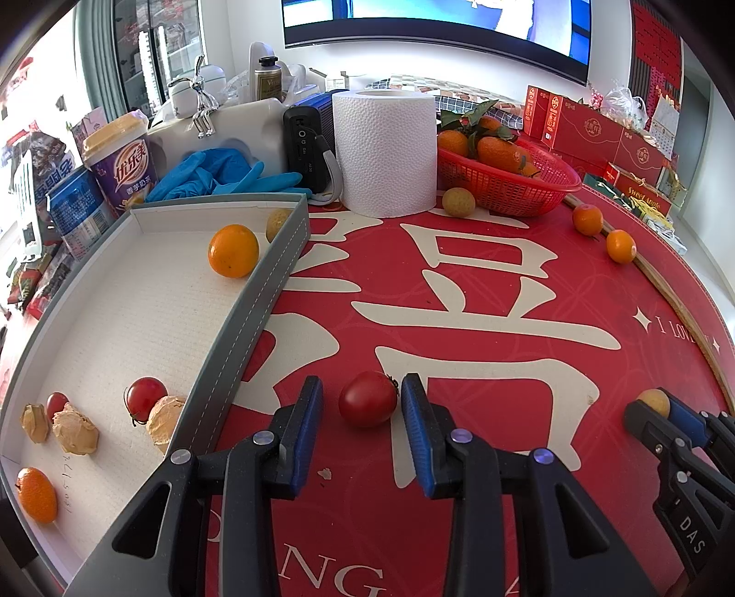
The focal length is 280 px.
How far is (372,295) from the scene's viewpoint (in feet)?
0.545

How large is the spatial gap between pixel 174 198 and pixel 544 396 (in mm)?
319

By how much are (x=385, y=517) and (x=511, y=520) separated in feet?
0.184

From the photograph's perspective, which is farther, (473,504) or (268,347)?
(268,347)

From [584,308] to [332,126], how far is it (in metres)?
0.254

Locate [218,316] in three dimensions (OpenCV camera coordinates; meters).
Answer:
(-0.086, 0.001, 0.156)

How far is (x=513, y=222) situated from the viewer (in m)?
0.219

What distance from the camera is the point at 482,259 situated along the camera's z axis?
0.609ft

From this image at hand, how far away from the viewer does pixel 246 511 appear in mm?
49

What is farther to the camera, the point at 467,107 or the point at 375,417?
the point at 467,107

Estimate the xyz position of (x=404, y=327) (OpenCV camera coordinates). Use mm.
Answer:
(24, 7, 151)

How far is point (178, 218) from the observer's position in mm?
209

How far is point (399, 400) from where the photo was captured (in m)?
0.124

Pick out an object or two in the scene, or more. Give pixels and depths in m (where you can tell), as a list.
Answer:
- longan (277, 222)
- red cherry tomato (368, 398): 0.109 m
- paper roll (384, 151): 0.176 m
- small orange (36, 495)
- grey tray (257, 294): 0.135 m

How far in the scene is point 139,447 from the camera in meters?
0.102

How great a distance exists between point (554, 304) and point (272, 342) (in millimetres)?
181

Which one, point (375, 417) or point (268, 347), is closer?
point (375, 417)

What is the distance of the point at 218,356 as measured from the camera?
107mm
